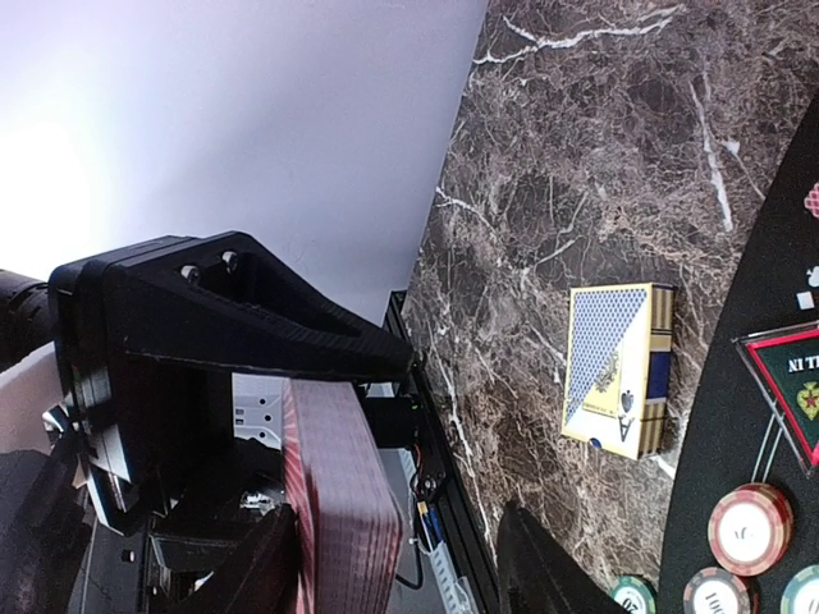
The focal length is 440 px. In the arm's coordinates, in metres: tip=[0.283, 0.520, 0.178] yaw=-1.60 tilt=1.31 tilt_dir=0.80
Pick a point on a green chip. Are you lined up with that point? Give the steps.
Green chip: at (632, 591)
Going straight down, the gripper lands at: (399, 530)
Error right in the image ≈ -0.069 m (as if seen from straight overhead; perspective puts the point's pixel right of the landing spot)
Error up in the image ≈ -0.081 m
Image right, in the arm's axes = (cos(yaw), sin(yaw)) = (cos(-1.60), sin(-1.60)) = (-0.029, -1.000)
Image up, in the arm's axes = (-sin(yaw), cos(yaw)) = (1.000, -0.029)
Move = error right × image right + error up × image up = -0.069 × (-0.029, -1.000) + (-0.081) × (1.000, -0.029) = (-0.079, 0.071) m
Target = tip + move = (0.283, 0.520) + (-0.079, 0.071) = (0.204, 0.591) m
Length of the move = √((-0.079)² + 0.071²) = 0.106 m
Lined up (within 0.02 m)? 0.106 ≥ 0.02, so no
